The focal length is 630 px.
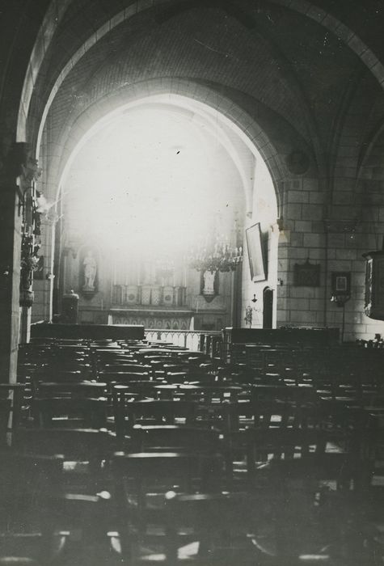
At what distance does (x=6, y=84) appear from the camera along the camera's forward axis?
26.9 ft

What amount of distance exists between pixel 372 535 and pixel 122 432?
154 cm

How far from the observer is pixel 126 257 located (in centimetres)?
2641

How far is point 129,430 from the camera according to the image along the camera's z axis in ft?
12.3

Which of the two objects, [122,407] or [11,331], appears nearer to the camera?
[122,407]

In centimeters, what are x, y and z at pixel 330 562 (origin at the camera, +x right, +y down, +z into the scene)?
(69, 140, 316)

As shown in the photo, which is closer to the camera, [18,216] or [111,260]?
[18,216]

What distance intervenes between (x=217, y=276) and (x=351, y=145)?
29.4 feet

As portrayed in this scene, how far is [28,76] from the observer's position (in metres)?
8.50

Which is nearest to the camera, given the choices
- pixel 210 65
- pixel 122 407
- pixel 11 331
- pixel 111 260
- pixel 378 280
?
pixel 122 407

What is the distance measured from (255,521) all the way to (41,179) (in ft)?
53.9

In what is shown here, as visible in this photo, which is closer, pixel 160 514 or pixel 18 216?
pixel 160 514

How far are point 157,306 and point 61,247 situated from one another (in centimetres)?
460

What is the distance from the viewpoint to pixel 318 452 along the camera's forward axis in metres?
3.66

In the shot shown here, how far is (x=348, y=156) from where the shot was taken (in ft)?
64.4

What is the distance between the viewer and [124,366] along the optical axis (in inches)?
272

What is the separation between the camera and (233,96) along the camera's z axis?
2023 centimetres

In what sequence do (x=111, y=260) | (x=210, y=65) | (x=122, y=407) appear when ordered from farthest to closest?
(x=111, y=260) > (x=210, y=65) > (x=122, y=407)

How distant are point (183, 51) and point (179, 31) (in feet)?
3.41

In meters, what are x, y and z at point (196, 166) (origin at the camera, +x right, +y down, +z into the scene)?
(0.21, -5.04, 27.19)

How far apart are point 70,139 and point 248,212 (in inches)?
317

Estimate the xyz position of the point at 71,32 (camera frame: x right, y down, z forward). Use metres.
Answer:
(-2.47, -5.13, 12.93)

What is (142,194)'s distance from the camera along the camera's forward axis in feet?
88.8
